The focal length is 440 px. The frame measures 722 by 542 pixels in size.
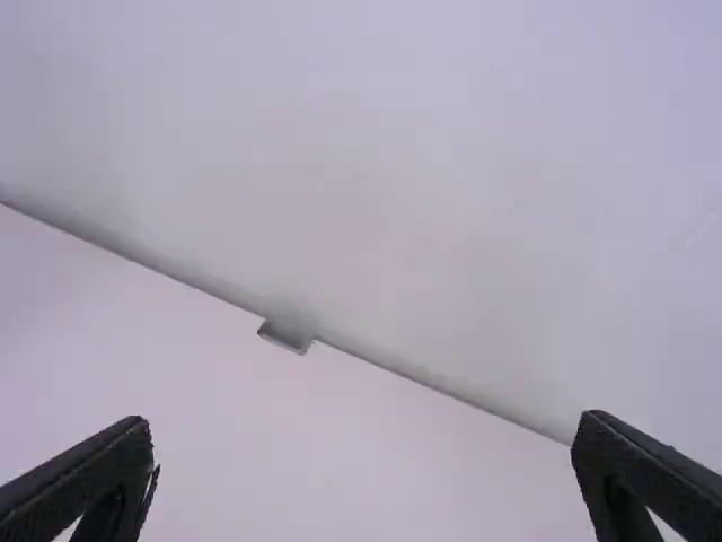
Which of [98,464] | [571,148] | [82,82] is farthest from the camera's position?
[82,82]

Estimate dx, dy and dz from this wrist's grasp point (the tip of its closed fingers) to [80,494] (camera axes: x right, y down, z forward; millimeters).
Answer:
(-47, 1, -23)

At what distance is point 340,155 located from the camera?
0.44m

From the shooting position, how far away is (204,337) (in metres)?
0.52

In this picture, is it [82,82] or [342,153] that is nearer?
[342,153]

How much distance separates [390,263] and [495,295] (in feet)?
0.38

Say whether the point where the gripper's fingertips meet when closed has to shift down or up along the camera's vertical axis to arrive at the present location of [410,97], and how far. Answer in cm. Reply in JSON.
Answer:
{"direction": "up", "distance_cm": 19.1}

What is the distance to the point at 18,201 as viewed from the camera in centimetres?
62.0

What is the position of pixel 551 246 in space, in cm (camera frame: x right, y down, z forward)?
(18.1, -2.8, 42.3)

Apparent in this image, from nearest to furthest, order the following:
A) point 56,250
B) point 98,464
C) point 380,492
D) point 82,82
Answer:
point 98,464 < point 380,492 < point 82,82 < point 56,250

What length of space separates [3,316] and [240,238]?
26.3cm

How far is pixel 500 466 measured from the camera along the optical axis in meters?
0.49

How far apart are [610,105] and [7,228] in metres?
0.69

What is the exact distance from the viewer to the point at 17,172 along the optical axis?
58.8 cm

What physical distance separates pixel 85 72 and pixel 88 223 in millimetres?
208

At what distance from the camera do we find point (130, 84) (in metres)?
0.47

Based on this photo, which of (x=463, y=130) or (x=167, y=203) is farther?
(x=167, y=203)

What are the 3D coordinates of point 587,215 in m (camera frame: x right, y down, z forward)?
(0.202, -0.055, 0.395)

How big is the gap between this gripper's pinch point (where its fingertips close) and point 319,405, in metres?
0.41

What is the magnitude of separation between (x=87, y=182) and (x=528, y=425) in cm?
64.2

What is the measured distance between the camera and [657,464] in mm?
69

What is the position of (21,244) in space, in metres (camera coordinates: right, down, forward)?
(-0.430, -0.040, 0.553)

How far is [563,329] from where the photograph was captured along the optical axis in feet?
1.54

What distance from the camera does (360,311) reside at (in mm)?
540

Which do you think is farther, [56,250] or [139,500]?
[56,250]

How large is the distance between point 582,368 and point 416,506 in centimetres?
23.5

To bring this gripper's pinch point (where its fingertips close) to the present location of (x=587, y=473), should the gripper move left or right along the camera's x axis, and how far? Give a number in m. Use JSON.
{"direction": "right", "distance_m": 0.046}
